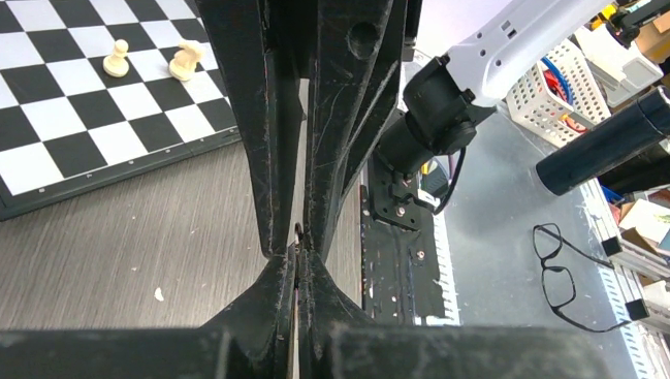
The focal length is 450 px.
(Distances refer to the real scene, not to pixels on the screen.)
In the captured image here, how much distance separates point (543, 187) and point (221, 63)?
75.9 centimetres

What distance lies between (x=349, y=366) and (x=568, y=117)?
0.922 m

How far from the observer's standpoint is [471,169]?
68.5 cm

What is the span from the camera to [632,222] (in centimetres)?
231.5

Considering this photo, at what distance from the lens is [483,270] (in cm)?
57.3

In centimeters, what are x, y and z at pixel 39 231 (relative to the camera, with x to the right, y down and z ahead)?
(-21.5, 3.1, 30.7)

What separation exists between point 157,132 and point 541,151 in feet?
2.352

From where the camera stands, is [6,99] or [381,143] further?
[381,143]

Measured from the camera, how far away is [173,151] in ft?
1.258

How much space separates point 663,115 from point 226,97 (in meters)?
0.608

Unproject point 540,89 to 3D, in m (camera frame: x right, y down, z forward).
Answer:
(0.362, -0.177, 0.820)

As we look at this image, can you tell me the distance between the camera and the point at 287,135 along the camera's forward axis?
153 mm

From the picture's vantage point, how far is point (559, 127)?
0.864 meters

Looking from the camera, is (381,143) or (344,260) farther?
(381,143)

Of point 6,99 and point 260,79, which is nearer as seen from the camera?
point 260,79

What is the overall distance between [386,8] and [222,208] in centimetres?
31.9

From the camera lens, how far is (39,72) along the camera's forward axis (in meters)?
0.348

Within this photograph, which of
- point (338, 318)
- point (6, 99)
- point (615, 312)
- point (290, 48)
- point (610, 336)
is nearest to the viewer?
point (338, 318)

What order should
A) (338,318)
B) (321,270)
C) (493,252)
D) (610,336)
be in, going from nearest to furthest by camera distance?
1. (338,318)
2. (321,270)
3. (493,252)
4. (610,336)

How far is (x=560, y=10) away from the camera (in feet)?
1.318

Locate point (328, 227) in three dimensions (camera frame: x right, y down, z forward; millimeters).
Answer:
(-2, 13, 153)

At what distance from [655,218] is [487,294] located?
2.205 metres

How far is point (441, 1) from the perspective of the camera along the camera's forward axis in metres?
0.740
